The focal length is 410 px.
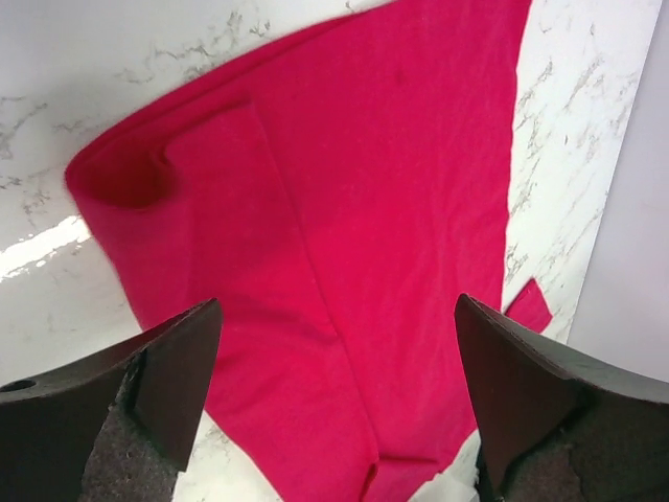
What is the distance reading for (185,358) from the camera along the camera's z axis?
114 millimetres

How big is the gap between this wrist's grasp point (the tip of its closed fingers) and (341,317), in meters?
0.188

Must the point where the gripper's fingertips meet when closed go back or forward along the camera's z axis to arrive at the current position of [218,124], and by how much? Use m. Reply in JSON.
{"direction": "forward", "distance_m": 0.054}

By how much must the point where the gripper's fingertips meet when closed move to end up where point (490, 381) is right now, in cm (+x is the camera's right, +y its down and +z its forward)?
(4.3, 1.7, -3.6)

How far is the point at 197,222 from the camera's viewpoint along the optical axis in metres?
0.219

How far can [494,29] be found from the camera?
0.992ft

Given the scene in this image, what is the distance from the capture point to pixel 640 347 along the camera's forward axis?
0.731 meters

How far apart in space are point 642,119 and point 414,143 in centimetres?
44.0

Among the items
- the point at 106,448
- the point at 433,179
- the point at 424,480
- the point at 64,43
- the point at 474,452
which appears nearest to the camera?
the point at 106,448

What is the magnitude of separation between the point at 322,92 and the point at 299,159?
1.58 inches

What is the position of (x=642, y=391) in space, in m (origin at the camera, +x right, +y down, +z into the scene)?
(0.048, 0.022, 0.064)

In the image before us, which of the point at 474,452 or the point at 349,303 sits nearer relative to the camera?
the point at 349,303

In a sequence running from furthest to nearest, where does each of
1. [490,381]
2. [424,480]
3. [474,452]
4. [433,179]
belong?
1. [474,452]
2. [424,480]
3. [433,179]
4. [490,381]

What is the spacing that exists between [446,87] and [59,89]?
239 mm

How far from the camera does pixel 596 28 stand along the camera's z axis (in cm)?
39.9

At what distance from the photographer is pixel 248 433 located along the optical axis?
32.0 centimetres

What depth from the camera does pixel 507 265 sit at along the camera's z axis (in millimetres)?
500

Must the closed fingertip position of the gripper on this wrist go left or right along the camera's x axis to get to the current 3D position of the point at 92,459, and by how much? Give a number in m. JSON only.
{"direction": "left", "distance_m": 0.042}

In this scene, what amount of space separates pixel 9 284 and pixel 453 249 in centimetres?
33.6

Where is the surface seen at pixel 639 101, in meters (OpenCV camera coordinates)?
(0.397, -0.200, 0.537)

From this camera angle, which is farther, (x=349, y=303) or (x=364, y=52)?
(x=349, y=303)

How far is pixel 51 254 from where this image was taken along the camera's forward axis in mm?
183

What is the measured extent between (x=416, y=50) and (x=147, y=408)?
10.10 inches

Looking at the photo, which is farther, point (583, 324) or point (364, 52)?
point (583, 324)

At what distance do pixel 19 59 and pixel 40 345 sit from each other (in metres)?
0.128

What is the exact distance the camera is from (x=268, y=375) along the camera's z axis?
1.006 ft

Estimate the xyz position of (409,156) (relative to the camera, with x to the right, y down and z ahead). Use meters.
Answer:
(0.051, -0.071, 0.303)
